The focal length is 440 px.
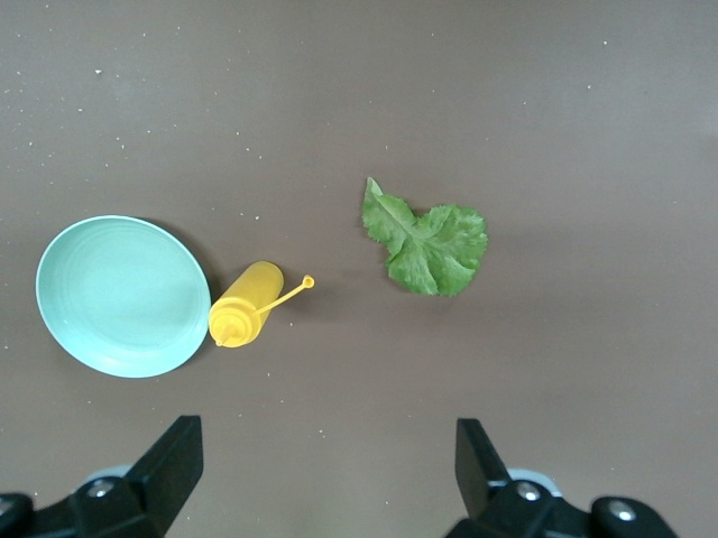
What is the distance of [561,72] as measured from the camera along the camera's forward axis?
47.2 centimetres

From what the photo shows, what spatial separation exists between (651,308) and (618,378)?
0.10m

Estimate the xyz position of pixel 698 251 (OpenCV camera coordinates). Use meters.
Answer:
(0.415, -0.024, 0.530)

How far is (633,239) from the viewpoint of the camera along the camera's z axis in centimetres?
52.4

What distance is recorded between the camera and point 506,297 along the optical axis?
54.0 cm

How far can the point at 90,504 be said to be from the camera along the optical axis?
0.10 metres

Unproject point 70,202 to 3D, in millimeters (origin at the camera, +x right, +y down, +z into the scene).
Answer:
(-335, -79, 494)

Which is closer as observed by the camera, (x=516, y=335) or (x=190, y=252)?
(x=190, y=252)

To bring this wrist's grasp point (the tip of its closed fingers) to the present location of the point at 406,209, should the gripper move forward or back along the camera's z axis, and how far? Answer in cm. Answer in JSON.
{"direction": "forward", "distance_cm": 32.9}

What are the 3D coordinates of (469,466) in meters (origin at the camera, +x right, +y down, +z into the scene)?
(0.032, 0.059, 0.130)

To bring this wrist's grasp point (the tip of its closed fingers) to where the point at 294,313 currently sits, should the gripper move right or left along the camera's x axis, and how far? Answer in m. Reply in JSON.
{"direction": "left", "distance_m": 0.073}

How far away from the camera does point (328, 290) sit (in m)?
0.53

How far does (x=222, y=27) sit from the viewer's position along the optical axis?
0.45 metres

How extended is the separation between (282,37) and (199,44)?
0.09 metres

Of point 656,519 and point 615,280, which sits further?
point 615,280

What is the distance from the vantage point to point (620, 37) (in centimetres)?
46.4

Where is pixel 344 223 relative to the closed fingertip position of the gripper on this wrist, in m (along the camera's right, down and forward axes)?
(-0.009, -0.115, 0.346)

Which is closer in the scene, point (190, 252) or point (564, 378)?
point (190, 252)

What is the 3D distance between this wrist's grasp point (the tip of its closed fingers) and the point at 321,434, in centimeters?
45.2

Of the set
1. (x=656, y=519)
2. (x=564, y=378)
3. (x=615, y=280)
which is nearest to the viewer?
(x=656, y=519)

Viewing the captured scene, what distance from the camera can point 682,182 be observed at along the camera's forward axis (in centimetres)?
50.7

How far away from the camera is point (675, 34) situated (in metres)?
0.47

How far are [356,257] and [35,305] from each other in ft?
1.30

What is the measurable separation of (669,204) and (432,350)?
33.3cm

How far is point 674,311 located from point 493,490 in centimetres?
57.1

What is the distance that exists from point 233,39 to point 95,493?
1.529 feet

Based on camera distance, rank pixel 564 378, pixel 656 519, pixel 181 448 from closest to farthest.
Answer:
pixel 656 519 → pixel 181 448 → pixel 564 378
